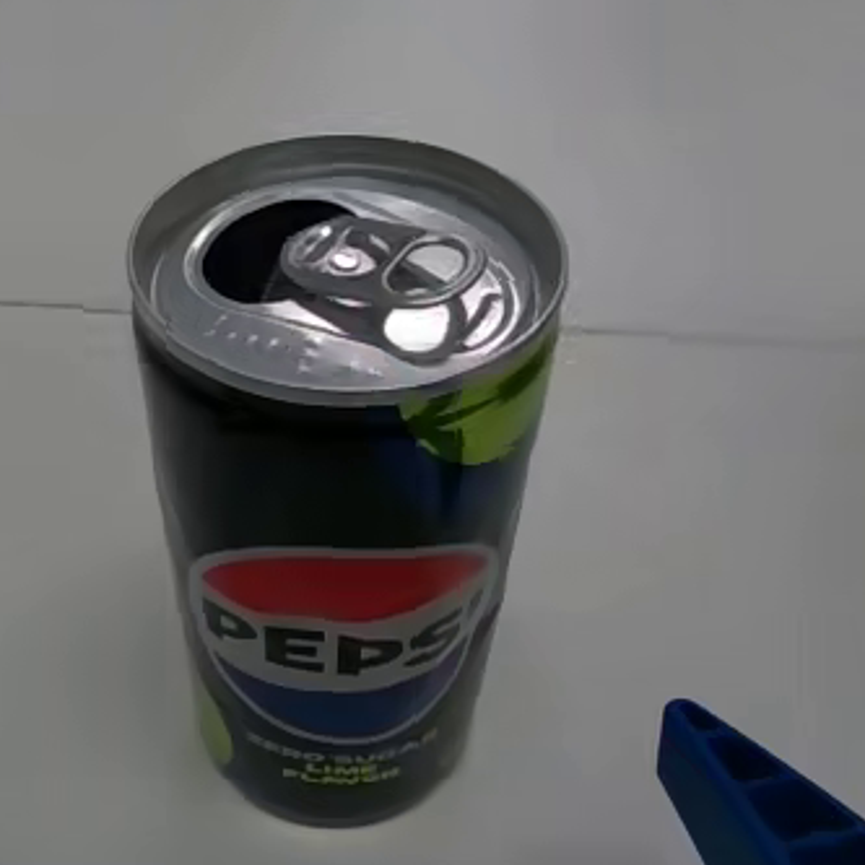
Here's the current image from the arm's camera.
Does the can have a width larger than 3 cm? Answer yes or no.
Yes.
